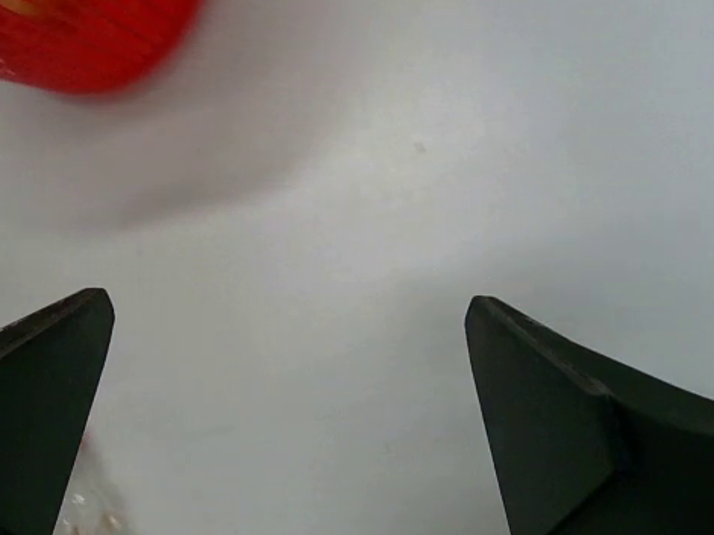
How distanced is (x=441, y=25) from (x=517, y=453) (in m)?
0.290

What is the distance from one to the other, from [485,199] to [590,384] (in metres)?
0.254

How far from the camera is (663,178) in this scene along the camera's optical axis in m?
0.315

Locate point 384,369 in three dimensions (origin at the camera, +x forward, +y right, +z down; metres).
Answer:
(0.348, 0.015, 0.058)

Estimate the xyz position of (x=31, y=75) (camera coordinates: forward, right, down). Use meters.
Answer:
(0.322, -0.187, -0.111)

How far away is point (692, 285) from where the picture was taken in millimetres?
311

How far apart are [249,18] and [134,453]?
0.297m

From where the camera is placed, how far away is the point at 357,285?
353mm

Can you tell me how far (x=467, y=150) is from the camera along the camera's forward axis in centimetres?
34.0

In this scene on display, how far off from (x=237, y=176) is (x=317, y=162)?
5.5cm

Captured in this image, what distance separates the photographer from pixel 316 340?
35.8 cm

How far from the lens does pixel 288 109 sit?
14.47 inches

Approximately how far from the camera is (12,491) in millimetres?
100

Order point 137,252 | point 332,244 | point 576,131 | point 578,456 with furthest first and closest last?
point 137,252
point 332,244
point 576,131
point 578,456

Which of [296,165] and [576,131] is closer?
[576,131]

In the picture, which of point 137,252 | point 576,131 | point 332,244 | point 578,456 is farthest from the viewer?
point 137,252

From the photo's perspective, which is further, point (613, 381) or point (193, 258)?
point (193, 258)

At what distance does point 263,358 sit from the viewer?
0.366 metres

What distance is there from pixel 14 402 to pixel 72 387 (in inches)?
0.94

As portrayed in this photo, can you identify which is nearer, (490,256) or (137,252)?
(490,256)

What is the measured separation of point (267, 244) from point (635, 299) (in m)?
0.208

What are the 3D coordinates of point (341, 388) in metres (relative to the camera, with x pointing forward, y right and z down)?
(0.353, -0.009, 0.071)

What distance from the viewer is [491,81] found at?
1.108 feet
